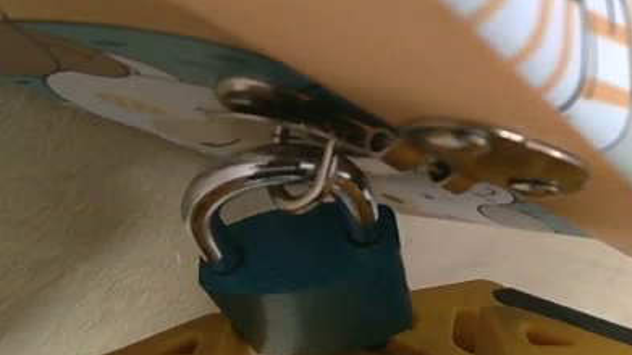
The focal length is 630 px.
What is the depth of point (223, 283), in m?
0.079
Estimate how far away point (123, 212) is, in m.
0.109
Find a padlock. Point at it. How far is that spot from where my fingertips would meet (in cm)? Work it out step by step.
Where the fingertips would meet: pixel (359, 338), depth ≈ 9.4 cm
Padlock: pixel (307, 283), depth ≈ 7.8 cm
Forward = object depth - fingertip depth = 7.8 - 9.4 = -1.6 cm
Right of the fingertips ≈ -0.6 cm
Down from the fingertips ≈ -1.3 cm
Distance = √(forward² + right² + down²) = √((-1.6)² + (-0.6)² + (-1.3)²) = 2.1 cm
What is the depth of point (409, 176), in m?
0.083
